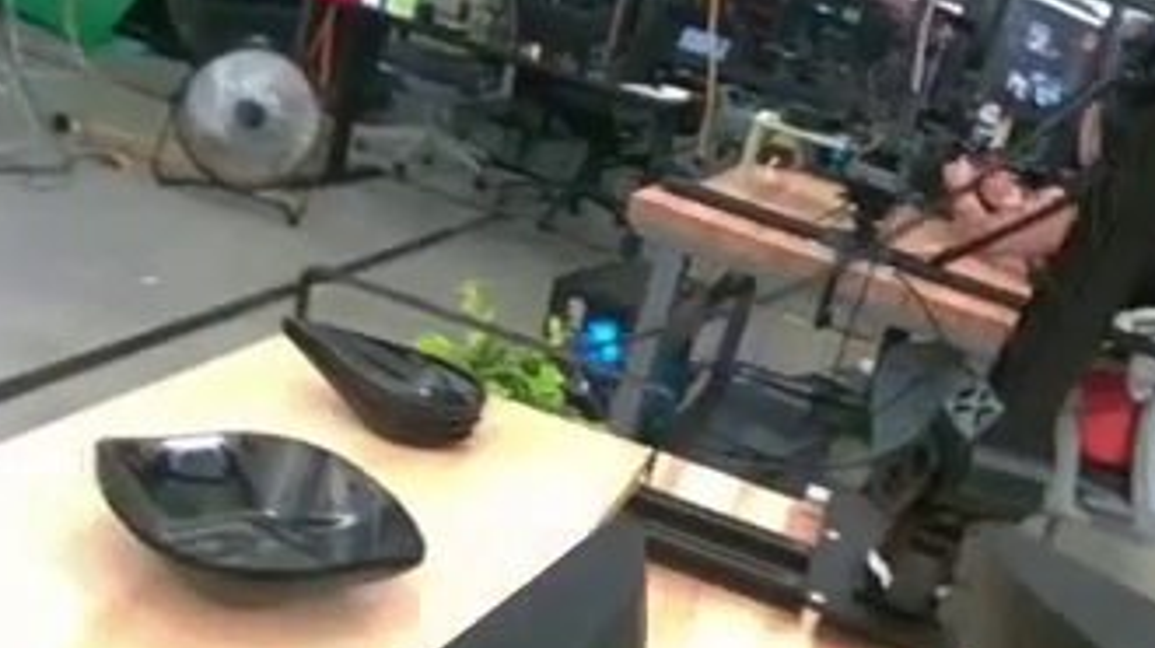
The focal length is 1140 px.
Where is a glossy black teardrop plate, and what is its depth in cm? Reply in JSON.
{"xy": [246, 502], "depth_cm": 36.5}
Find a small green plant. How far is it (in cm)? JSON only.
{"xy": [526, 376], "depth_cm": 60.8}
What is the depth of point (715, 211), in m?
2.05
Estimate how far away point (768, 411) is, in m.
2.91
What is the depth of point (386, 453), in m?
0.48
